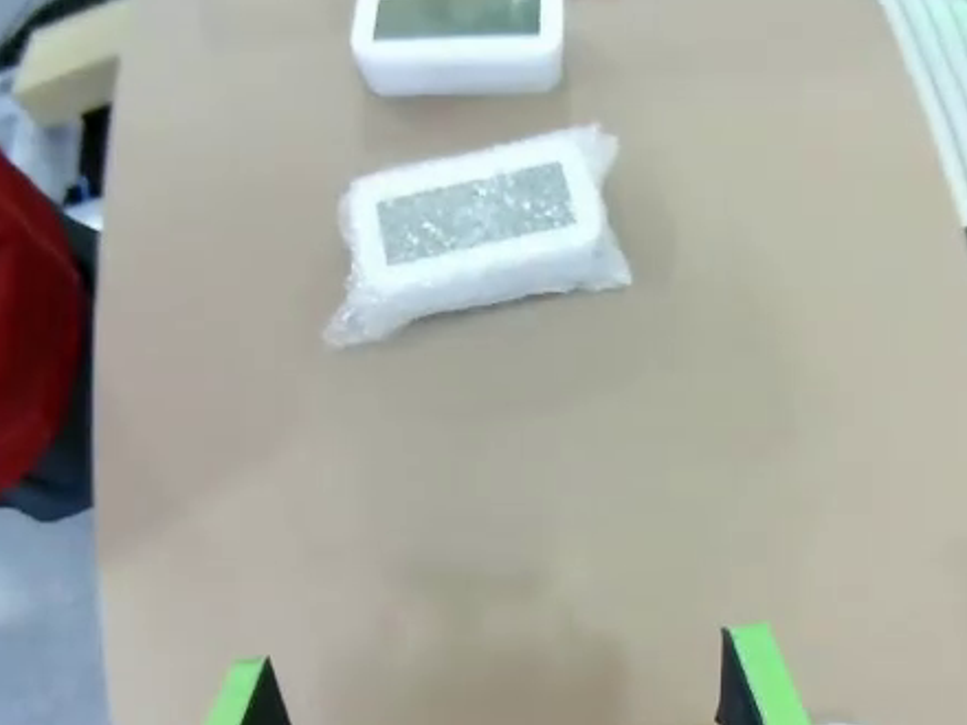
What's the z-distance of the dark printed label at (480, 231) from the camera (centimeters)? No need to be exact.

43 centimeters

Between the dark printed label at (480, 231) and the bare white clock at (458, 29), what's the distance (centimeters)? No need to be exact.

15 centimeters

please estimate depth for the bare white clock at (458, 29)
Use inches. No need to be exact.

18 inches

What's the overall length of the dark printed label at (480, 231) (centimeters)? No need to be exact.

11 centimeters

